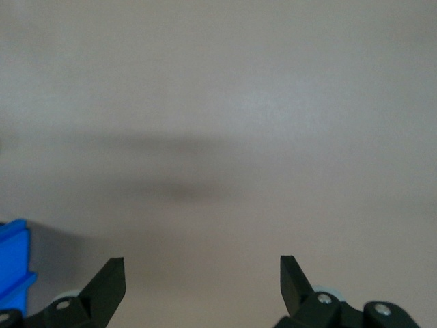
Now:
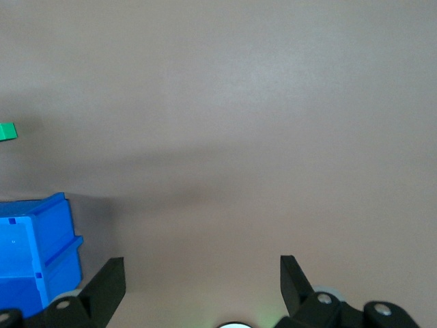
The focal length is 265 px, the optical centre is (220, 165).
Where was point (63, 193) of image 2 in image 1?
[24, 221]
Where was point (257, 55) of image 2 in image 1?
[278, 114]
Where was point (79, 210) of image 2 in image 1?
[39, 242]
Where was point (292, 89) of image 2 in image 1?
[309, 159]
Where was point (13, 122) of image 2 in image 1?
out of view
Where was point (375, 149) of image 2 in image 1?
[387, 242]
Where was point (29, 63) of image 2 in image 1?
[16, 67]
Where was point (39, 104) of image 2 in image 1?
[17, 116]
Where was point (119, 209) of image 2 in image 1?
[87, 250]
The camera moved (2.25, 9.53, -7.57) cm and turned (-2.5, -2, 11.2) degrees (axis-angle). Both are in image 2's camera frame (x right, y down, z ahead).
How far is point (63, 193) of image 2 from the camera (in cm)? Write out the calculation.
Same point in image 1: (24, 221)
Lens distortion: small
With the camera's turn undone = (24, 221) rotated by (2.5, 2, -11.2) degrees = (53, 243)
Parallax in y = 243 - 193 = 50 px
Pixels from centre = 243 - 165 = 78 px
Depth = (focal length * move down - pixels from centre * move ahead) / parallax = (265 * 9.53 - 78 * (-7.57)) / 50 = (2525.45 - (-590.46)) / 50 = 3115.91 / 50 = 62.3 cm
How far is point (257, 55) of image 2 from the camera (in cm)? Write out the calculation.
Same point in image 1: (278, 114)
Lens distortion: small
With the camera's turn undone = (278, 114) rotated by (2.5, 2, -11.2) degrees = (276, 90)
Parallax in y = 90 - 55 = 35 px
Pixels from centre = 90 - 165 = -75 px
Depth = (focal length * move down - pixels from centre * move ahead) / parallax = (265 * 9.53 - (-75) * (-7.57)) / 35 = (2525.45 - 567.75) / 35 = 1957.7 / 35 = 55.9 cm
